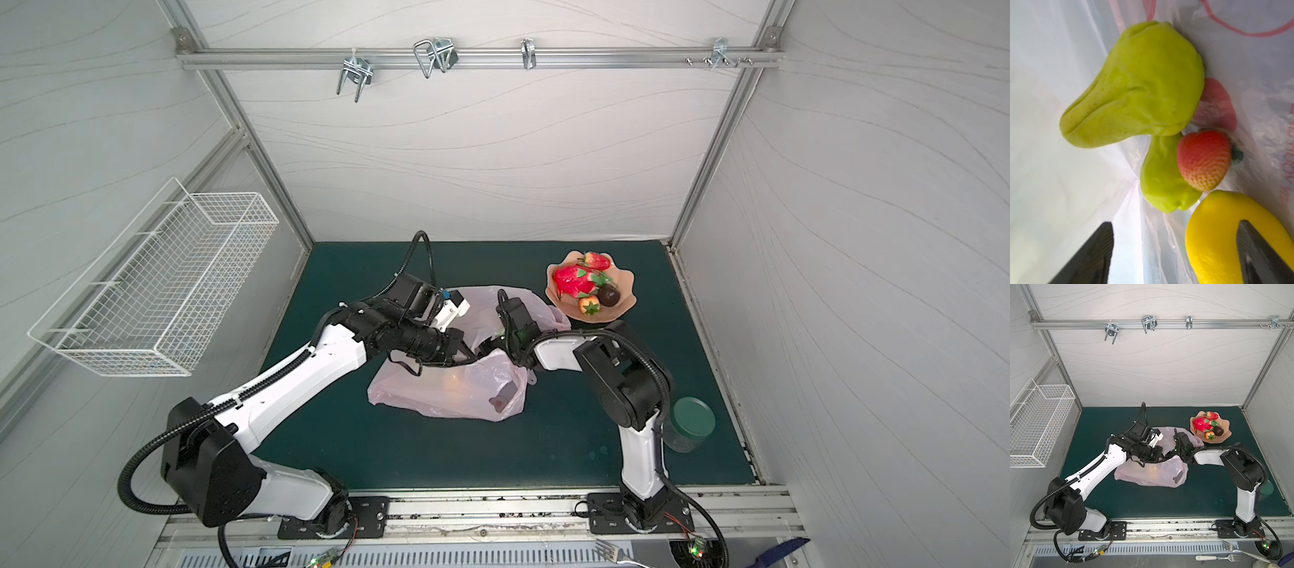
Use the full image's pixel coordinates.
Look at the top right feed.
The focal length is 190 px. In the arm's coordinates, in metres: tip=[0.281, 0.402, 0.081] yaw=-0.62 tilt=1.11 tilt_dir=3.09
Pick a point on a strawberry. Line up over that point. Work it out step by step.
Strawberry: at (1203, 160)
Spot straight below the gripper: (1258, 167)
Gap right in the image ≈ -0.022 m
Gap up in the image ≈ -0.003 m
Image right, in the arm's axes = (cos(yaw), sin(yaw)) = (cos(-0.62), sin(-0.62)) = (0.814, -0.581)
Image up, in the arm's axes = (-sin(yaw), cos(yaw)) = (0.581, 0.814)
Move = gap right · image right + gap up · image up = -0.022 · (0.814, -0.581) + (-0.003) · (0.581, 0.814) = (-0.020, 0.010) m
Goal = tip + move = (0.281, 0.402) + (-0.020, 0.010) = (0.261, 0.412) m
Length of the move = √((-0.020)² + 0.010²) = 0.022 m
Lined up before moving (within 0.02 m)? 0.022 ≥ 0.02, so no
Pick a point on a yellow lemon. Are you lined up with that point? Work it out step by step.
Yellow lemon: at (1214, 246)
Spot straight below the gripper: (1258, 167)
Gap right in the image ≈ 0.017 m (as if seen from straight overhead; perspective puts the point's pixel left of the landing spot)
Gap up in the image ≈ -0.016 m
Image right, in the arm's axes = (cos(yaw), sin(yaw)) = (cos(-0.62), sin(-0.62)) = (0.814, -0.581)
Image up, in the arm's axes = (-sin(yaw), cos(yaw)) = (0.581, 0.814)
Move = gap right · image right + gap up · image up = 0.017 · (0.814, -0.581) + (-0.016) · (0.581, 0.814) = (0.005, -0.023) m
Goal = tip + move = (0.281, 0.402) + (0.005, -0.023) = (0.286, 0.379) m
Length of the move = √(0.005² + (-0.023)²) = 0.024 m
Lined up (within 0.02 m)? 0.024 ≥ 0.02, so no
